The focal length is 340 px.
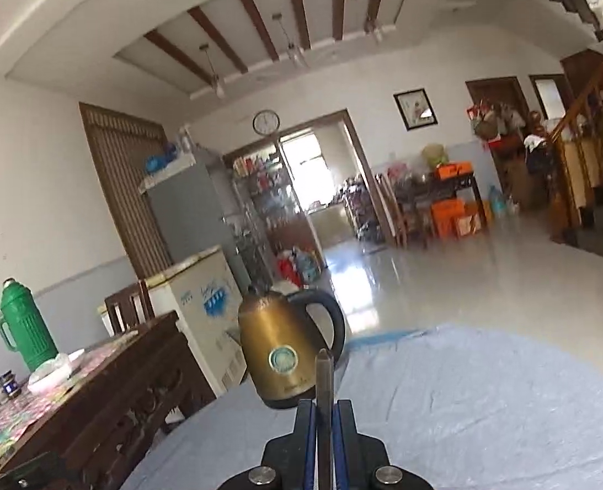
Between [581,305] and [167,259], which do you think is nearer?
[581,305]

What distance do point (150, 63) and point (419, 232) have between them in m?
3.538

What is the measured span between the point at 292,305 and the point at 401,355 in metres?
0.232

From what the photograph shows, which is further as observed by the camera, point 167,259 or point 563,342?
point 167,259

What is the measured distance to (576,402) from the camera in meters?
0.296

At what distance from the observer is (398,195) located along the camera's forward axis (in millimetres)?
4051

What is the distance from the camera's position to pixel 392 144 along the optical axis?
427.7cm

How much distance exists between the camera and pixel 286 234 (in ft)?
14.955

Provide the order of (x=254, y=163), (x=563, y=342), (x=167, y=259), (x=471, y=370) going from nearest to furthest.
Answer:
(x=471, y=370) < (x=563, y=342) < (x=167, y=259) < (x=254, y=163)

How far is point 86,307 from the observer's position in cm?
171.5

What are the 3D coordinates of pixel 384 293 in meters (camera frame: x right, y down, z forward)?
(0.695, 0.400, 2.772)

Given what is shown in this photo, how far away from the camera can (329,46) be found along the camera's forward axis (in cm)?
351.4

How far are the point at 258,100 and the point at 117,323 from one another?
12.201ft

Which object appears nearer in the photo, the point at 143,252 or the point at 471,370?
the point at 471,370

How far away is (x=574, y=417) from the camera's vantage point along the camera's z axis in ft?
0.901

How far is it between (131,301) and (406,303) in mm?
1858

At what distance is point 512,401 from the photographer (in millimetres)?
361

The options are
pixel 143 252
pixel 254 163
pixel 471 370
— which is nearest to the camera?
pixel 471 370

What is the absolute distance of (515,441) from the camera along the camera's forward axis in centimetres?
29.4

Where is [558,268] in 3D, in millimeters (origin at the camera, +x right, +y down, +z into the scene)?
(1852, 63, 1950)

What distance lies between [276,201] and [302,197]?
0.420 m

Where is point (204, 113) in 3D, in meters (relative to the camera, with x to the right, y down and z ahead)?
(-1.296, -1.828, 4.232)

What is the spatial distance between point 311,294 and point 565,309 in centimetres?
165.9
